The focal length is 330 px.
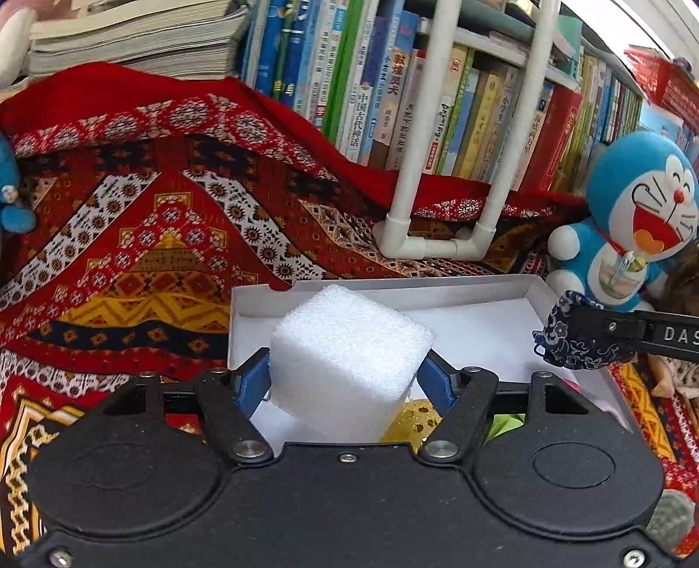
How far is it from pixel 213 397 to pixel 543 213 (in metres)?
0.386

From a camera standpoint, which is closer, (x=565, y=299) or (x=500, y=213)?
(x=565, y=299)

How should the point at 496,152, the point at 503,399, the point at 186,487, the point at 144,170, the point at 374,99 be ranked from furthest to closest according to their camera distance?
the point at 496,152, the point at 374,99, the point at 144,170, the point at 503,399, the point at 186,487

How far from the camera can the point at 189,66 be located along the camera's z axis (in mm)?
173

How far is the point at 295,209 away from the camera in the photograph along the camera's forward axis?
0.292 m

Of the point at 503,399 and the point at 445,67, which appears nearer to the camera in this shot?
the point at 503,399

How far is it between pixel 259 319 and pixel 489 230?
0.259m

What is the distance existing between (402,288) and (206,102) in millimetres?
207

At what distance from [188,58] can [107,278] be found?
192 mm

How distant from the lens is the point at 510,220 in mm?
347

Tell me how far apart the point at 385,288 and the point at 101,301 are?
0.806 ft

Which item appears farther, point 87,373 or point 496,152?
point 496,152

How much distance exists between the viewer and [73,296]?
0.215 meters

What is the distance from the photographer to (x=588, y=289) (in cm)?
31.6

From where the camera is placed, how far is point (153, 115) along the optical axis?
174 mm

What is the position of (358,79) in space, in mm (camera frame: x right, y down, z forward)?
(10, -173, 251)

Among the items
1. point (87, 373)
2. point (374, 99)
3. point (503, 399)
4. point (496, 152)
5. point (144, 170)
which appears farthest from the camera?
point (496, 152)

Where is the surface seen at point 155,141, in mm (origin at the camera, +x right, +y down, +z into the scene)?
(-142, -100, 197)

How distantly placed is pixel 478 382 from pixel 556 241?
0.292m

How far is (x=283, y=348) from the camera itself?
12.2 cm

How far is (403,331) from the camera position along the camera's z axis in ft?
0.438

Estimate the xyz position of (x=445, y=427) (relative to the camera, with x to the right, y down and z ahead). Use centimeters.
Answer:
(2.3, 3.5, 6.7)

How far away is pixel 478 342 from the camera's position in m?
0.264
